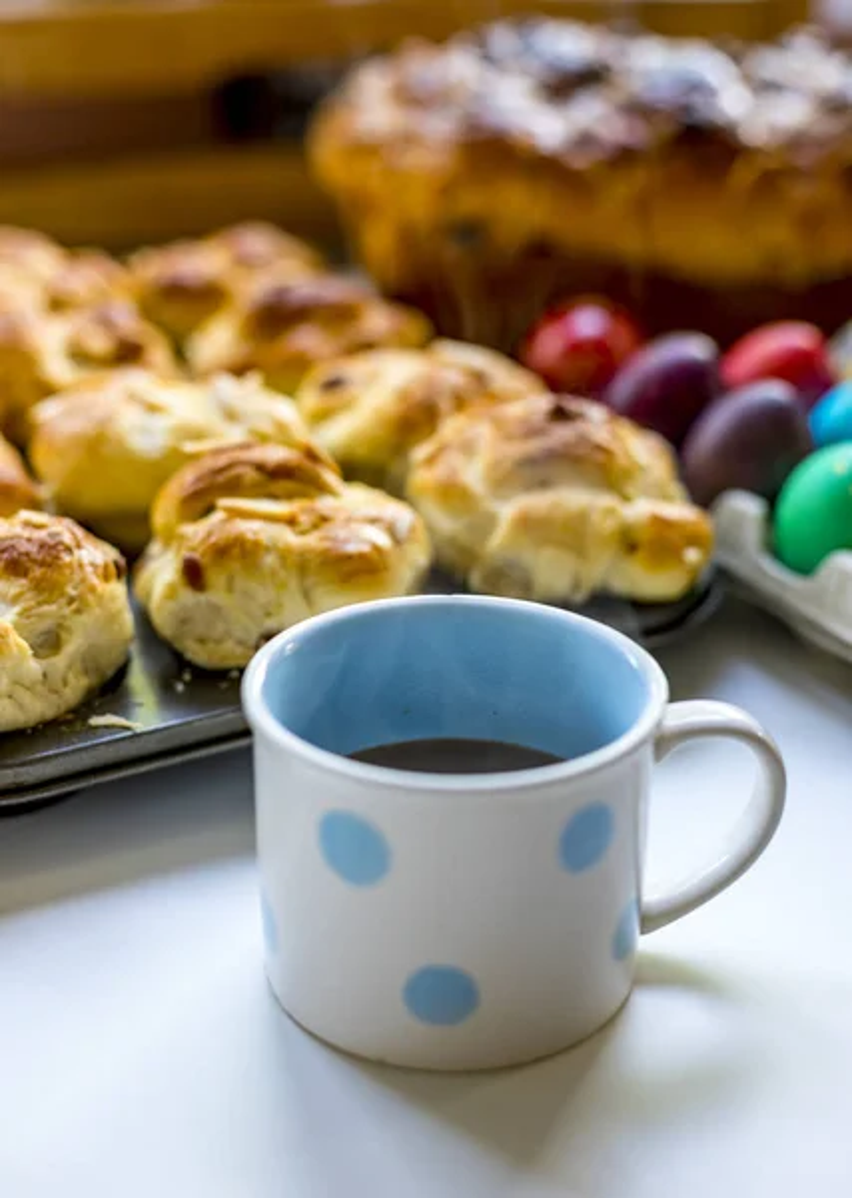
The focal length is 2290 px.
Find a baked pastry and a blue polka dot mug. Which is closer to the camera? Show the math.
Baked pastry: pixel (559, 504), depth: about 64.5 cm
Blue polka dot mug: pixel (467, 851), depth: about 47.4 cm
Depths: 47.4 < 64.5
Closer: blue polka dot mug
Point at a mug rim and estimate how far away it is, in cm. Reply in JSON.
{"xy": [453, 779], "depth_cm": 47.1}
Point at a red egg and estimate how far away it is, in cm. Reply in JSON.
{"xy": [581, 346], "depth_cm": 80.5}
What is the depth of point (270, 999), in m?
0.52
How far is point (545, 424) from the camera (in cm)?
66.8
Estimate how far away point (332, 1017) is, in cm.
50.2
